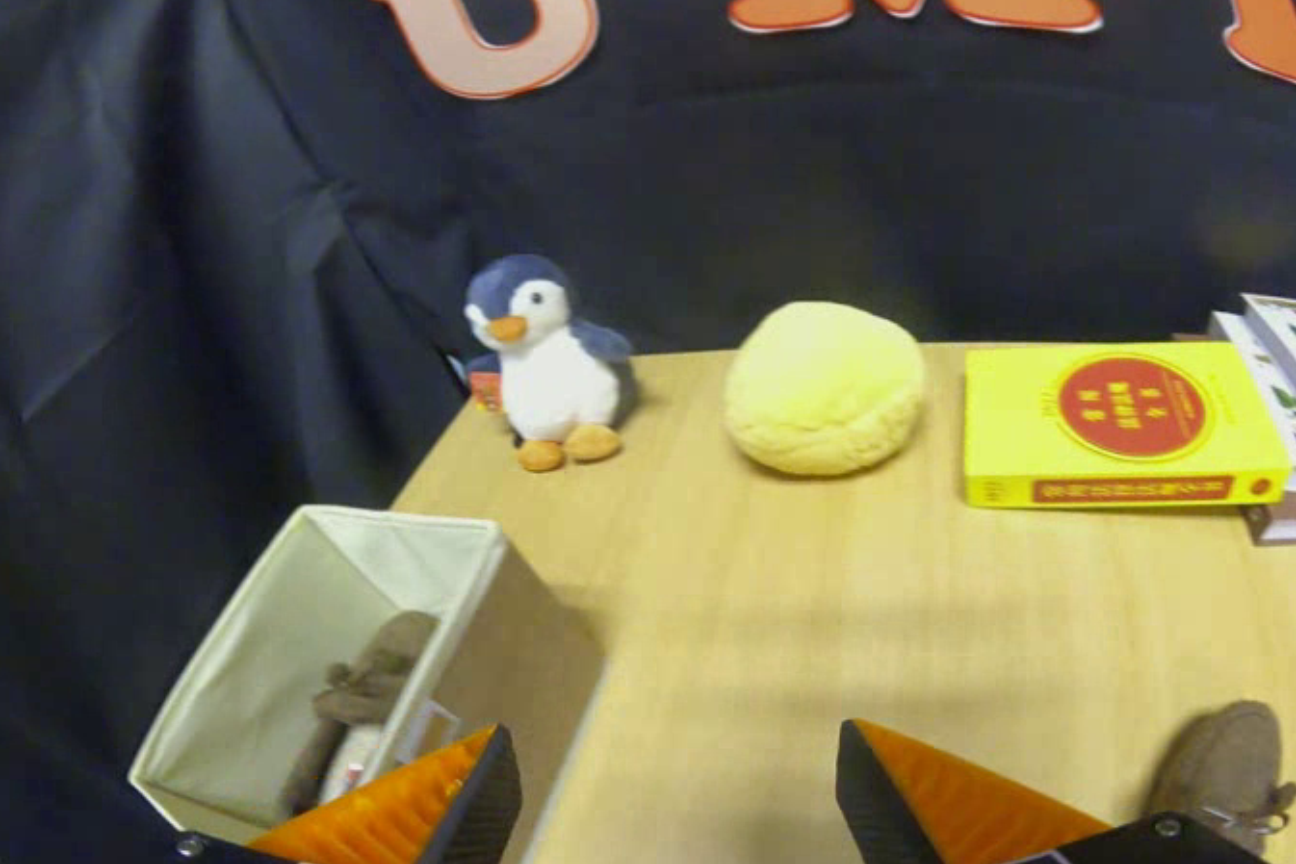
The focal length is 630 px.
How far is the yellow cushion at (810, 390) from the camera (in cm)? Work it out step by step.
Actual size ≈ 16.3 cm
Edge pixels: (723, 390), (927, 390)
Size in pixels = 927 - 723 = 204 px
Distance from the camera = focal length × actual size / size in pixels = 630 × 16.3 / 204 = 50.3 cm
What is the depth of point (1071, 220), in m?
0.499
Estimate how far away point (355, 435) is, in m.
0.967
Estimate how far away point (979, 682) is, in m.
0.352
